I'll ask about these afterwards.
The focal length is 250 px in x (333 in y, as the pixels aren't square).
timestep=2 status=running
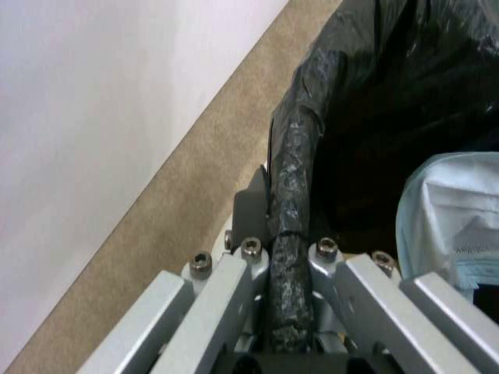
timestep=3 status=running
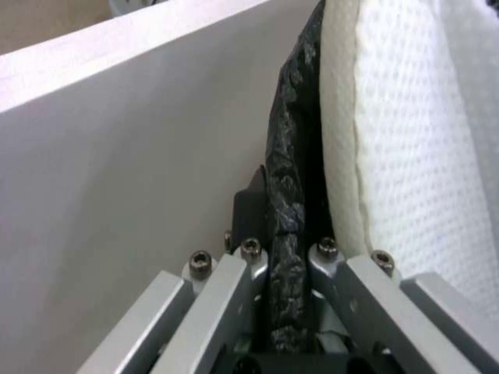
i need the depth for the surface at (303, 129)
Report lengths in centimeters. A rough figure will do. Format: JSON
{"estimate_cm": 12}
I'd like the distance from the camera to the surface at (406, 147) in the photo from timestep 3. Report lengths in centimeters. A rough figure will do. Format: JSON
{"estimate_cm": 13}
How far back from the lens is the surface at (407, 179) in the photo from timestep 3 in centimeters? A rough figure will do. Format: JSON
{"estimate_cm": 13}
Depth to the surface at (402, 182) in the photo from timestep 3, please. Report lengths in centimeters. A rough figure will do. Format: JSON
{"estimate_cm": 12}
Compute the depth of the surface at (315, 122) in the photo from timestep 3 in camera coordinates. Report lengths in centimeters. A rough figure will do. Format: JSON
{"estimate_cm": 12}
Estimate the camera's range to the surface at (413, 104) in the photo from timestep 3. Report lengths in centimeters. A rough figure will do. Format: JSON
{"estimate_cm": 13}
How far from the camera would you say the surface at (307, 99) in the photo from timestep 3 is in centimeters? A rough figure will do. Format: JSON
{"estimate_cm": 12}
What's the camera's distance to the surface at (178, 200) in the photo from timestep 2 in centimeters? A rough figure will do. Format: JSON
{"estimate_cm": 55}
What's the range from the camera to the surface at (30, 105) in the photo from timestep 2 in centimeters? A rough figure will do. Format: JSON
{"estimate_cm": 32}
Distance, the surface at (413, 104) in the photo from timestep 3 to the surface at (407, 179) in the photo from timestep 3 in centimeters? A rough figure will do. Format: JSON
{"estimate_cm": 3}
